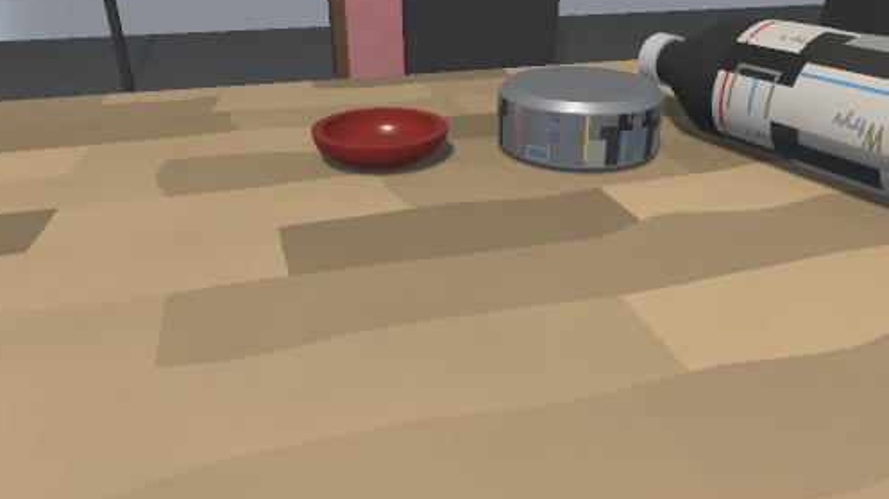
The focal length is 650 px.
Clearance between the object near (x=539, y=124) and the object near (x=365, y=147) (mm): 27 mm
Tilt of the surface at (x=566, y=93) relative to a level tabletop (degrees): 1 deg
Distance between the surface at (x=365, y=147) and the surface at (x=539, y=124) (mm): 83 mm
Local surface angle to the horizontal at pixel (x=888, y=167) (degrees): 70 deg
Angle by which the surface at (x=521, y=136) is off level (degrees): 90 deg
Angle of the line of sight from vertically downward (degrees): 62 deg
